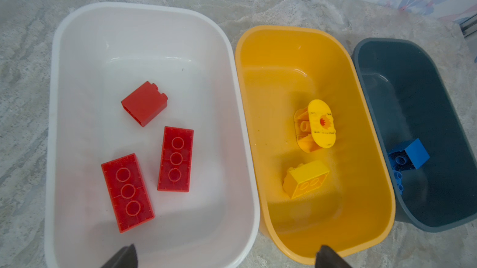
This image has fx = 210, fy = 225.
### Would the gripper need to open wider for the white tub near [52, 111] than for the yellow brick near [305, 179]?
Yes

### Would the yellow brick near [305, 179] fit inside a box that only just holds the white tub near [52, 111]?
Yes

